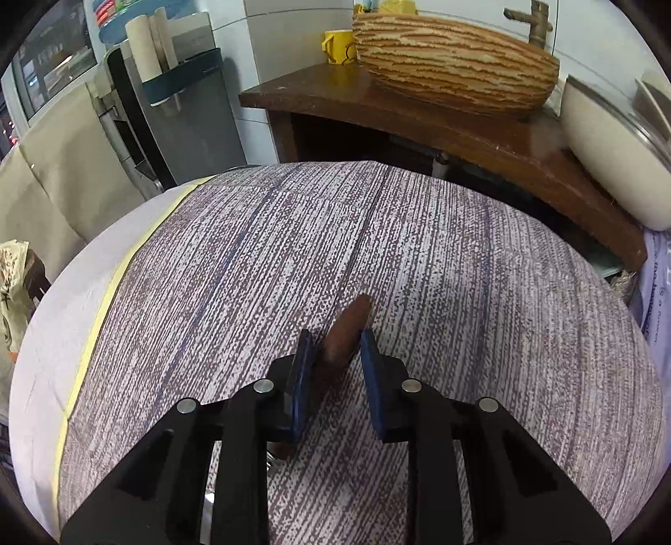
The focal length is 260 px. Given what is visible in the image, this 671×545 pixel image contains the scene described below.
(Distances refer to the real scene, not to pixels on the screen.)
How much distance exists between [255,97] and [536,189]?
521 millimetres

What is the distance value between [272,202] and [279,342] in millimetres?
103

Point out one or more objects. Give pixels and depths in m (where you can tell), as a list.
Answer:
- wicker basket [452, 54]
- table [420, 251]: 0.154 m
- white pot [607, 159]
- wooden counter [420, 113]: 0.290 m

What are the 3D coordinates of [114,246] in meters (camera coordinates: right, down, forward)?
(-0.217, -0.023, 0.184)

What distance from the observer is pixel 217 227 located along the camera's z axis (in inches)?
6.83

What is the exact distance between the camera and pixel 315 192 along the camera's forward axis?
0.607 feet

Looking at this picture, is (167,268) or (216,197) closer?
(167,268)

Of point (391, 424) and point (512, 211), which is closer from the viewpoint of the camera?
point (391, 424)

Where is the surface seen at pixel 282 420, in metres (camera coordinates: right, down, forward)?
(-0.016, 0.046, 0.068)

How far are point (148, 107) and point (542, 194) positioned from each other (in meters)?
0.768

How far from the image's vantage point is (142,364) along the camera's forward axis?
12.2 centimetres

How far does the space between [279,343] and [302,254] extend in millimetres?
57

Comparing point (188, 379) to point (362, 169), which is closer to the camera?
point (188, 379)

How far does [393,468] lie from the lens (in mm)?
90

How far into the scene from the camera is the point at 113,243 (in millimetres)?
188

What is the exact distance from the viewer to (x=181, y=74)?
0.354m

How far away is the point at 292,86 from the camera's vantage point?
41.3 cm

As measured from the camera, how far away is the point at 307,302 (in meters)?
0.141
